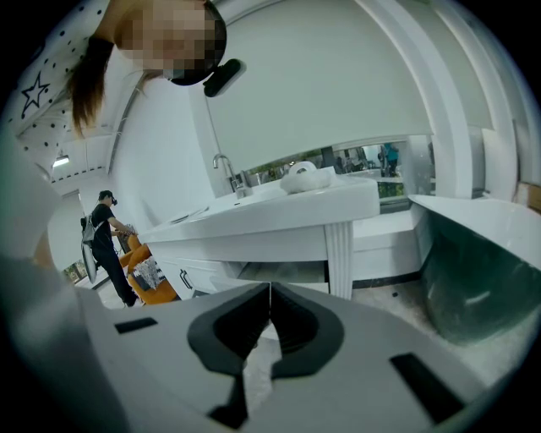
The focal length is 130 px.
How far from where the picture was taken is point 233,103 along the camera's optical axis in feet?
2.435

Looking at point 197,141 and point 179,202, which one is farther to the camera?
point 179,202

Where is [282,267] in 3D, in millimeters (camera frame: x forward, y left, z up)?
(399, -36, -163)

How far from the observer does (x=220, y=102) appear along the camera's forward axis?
765 mm

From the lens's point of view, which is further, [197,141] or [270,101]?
[197,141]

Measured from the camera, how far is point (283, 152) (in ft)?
2.565

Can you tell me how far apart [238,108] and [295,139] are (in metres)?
0.491

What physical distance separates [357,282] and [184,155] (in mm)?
1583

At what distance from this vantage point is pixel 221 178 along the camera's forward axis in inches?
37.62

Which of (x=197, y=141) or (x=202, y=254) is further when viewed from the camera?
(x=197, y=141)

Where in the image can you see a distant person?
[108, 245]

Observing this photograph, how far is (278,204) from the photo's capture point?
0.189 m

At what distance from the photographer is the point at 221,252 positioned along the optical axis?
13.00 inches

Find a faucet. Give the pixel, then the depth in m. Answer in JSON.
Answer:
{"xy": [239, 191], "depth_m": 0.712}

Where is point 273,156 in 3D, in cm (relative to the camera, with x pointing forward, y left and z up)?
(81.3, -1.2, 41.0)

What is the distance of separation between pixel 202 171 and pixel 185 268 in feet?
2.209

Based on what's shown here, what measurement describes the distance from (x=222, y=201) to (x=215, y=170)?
0.286 m

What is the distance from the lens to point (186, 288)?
57.2 centimetres

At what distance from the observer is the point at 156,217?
1.340 meters
